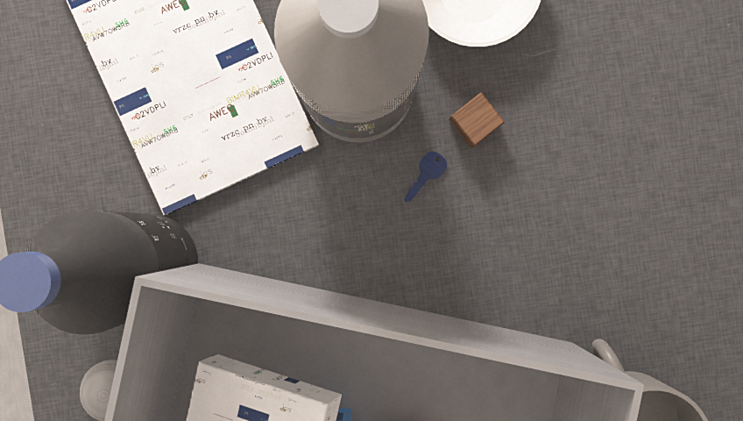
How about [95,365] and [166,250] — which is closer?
[166,250]

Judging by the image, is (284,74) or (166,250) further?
(284,74)

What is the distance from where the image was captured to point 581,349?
2.524 ft

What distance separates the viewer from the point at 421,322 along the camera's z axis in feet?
2.331

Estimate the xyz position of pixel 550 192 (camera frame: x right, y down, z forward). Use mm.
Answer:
(141, -14, 825)

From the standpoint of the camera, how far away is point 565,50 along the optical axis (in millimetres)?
826

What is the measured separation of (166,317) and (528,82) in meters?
0.336

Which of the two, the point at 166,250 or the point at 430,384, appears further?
the point at 430,384

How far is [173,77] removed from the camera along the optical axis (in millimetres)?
816

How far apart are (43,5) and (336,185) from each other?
0.273 m

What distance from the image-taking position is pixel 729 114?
2.708ft

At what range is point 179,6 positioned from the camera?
817 mm

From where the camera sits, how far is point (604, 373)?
62.1cm

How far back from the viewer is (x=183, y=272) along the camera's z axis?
707 mm

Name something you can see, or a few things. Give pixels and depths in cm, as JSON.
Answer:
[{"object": "key", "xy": [428, 172], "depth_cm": 82.2}, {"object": "bottle", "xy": [353, 61], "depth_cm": 55.5}]

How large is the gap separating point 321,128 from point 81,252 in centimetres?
27.3

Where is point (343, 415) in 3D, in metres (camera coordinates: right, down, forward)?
(-0.021, 0.154, 0.789)

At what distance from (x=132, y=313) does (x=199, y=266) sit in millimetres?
192
